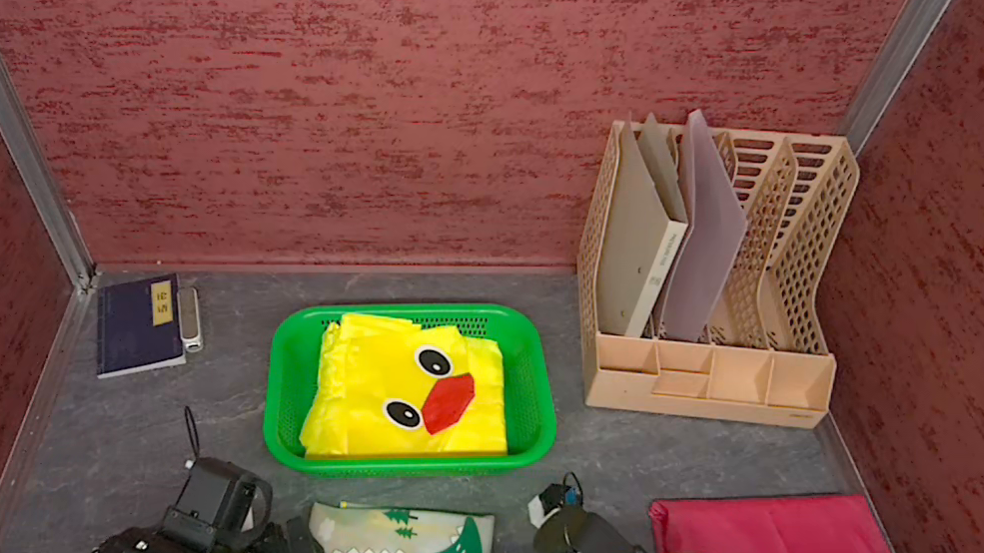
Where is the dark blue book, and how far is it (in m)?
(139, 324), 1.143 m
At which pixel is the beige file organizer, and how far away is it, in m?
(705, 268), 1.020 m
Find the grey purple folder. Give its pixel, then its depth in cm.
(716, 225), 95.2 cm
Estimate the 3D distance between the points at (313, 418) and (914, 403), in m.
0.791
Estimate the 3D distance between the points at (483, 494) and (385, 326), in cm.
27.6
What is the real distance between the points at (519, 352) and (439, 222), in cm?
28.7
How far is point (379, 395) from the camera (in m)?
1.016
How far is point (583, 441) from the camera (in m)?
1.024
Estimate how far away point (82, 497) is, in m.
0.967
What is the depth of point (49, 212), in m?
1.142
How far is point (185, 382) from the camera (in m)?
1.084
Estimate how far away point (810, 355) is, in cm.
104.7
